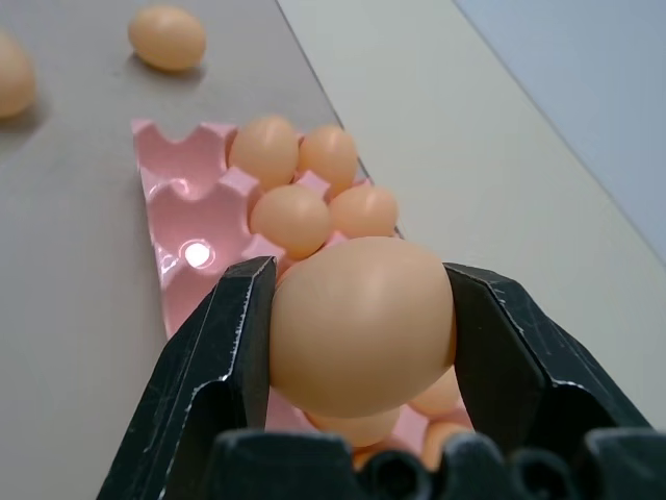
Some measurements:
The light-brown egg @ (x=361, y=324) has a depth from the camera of 0.079 m.
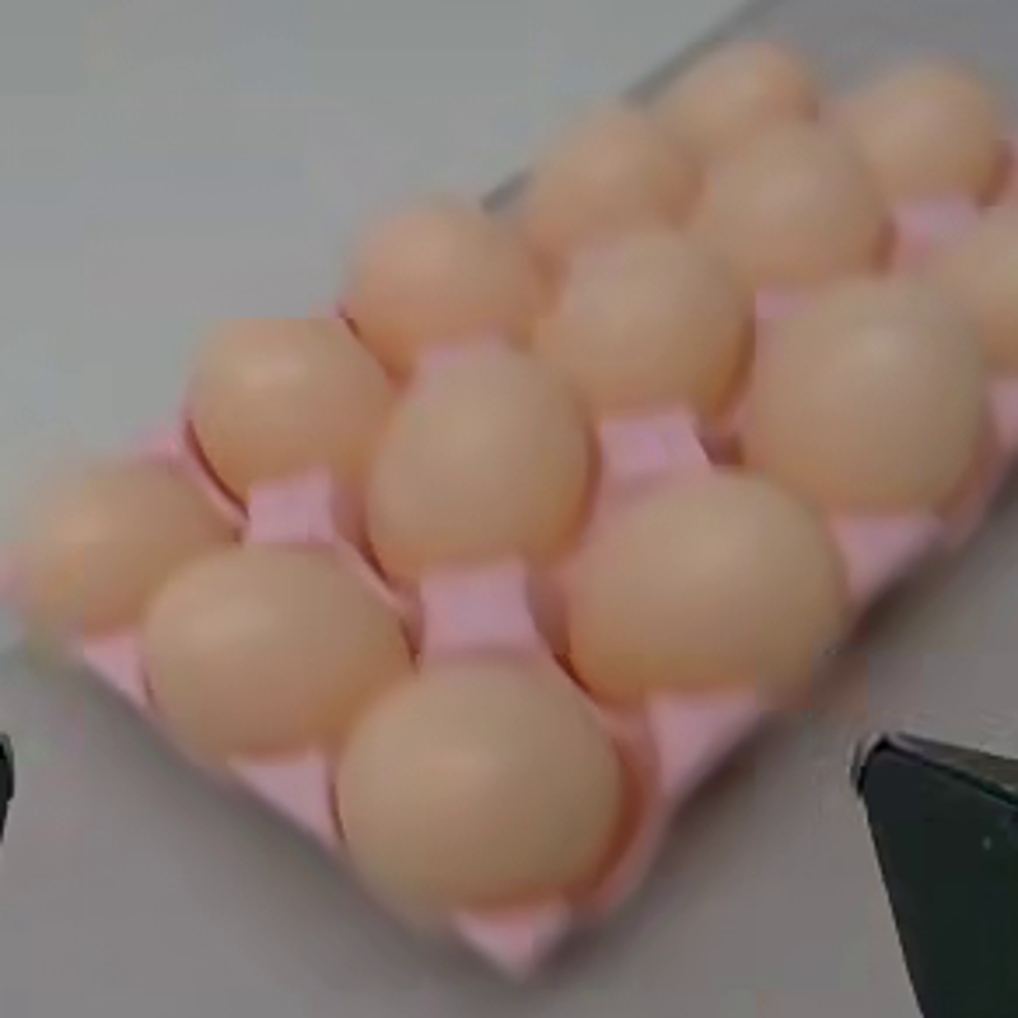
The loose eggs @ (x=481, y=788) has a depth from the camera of 0.191 m.
